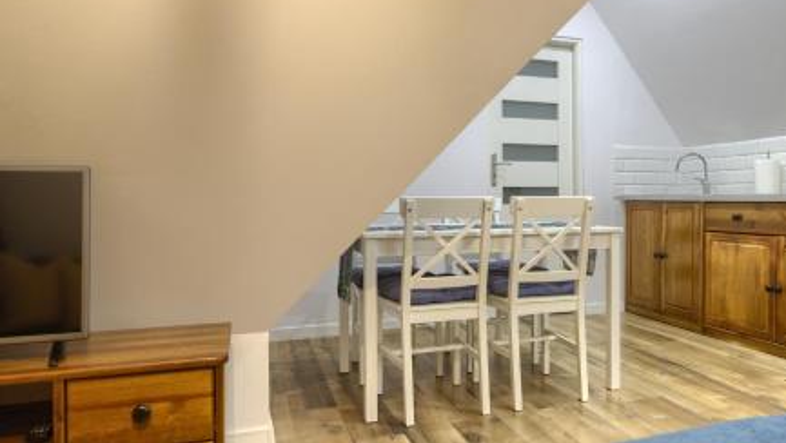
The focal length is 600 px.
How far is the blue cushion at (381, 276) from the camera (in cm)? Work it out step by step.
Edge pixels: (350, 277), (399, 275)
Actual span ≈ 23.7 cm
Span in the image = √((399 - 350)² + (277 - 275)²) = 49 px
Distance = focal length × actual span / span in the image = 600 × 23.7 / 49 = 290.2 cm
